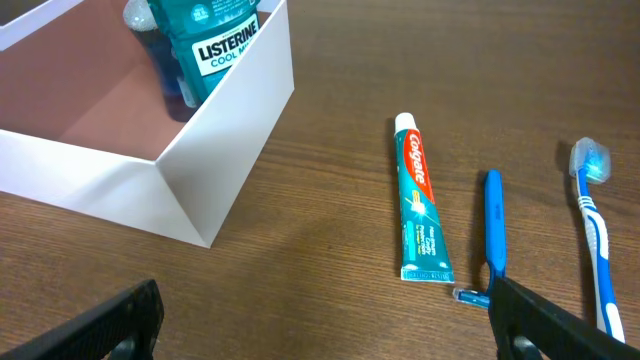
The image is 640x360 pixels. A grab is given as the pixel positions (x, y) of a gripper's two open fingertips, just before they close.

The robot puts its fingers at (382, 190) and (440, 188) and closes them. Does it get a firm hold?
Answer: Yes

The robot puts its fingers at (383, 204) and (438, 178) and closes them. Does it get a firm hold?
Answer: Yes

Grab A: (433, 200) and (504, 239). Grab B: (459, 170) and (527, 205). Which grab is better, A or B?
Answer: B

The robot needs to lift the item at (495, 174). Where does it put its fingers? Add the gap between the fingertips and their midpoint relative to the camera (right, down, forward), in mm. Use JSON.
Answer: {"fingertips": [[466, 216], [515, 228]], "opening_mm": 33, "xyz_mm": [125, 32, 232]}

